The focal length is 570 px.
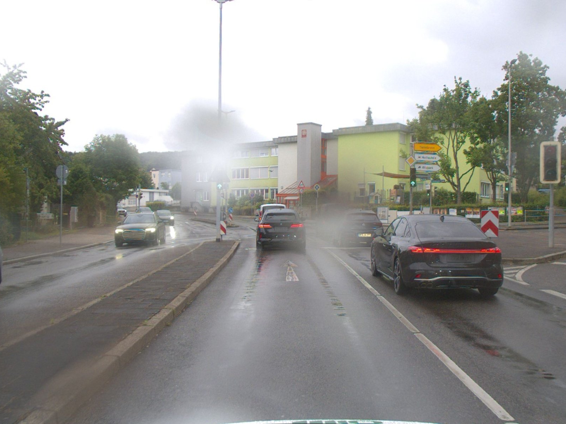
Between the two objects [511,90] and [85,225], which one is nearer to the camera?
[85,225]

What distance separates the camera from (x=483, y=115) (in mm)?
53528

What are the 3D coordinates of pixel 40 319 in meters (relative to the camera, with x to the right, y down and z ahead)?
(-3.27, 1.39, 7.85)

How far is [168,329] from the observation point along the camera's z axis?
280 inches

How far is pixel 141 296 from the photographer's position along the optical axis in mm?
8867

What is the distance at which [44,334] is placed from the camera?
6192mm

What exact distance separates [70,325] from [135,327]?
2.65ft

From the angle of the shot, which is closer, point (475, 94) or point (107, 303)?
point (107, 303)

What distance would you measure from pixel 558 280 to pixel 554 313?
4.15 meters

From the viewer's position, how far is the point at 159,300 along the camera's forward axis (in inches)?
339

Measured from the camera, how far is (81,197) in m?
44.9

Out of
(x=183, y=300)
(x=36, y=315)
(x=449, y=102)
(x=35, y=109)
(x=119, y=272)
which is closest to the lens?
(x=36, y=315)

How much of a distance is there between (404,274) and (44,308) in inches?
226

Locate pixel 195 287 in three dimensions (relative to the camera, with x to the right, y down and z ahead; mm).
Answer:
(-1526, 1269, 10119)

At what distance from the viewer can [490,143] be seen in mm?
57063

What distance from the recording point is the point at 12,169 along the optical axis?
25597mm

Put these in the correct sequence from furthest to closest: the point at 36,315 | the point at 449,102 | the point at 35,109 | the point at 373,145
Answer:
1. the point at 373,145
2. the point at 449,102
3. the point at 35,109
4. the point at 36,315

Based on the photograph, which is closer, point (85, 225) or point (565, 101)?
point (85, 225)

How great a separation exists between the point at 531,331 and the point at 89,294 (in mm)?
7146

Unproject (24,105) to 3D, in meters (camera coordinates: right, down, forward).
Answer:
(-17.47, -6.90, 39.48)

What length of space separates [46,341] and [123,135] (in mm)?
54889

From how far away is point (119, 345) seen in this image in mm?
5805

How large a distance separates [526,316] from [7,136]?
23171 millimetres
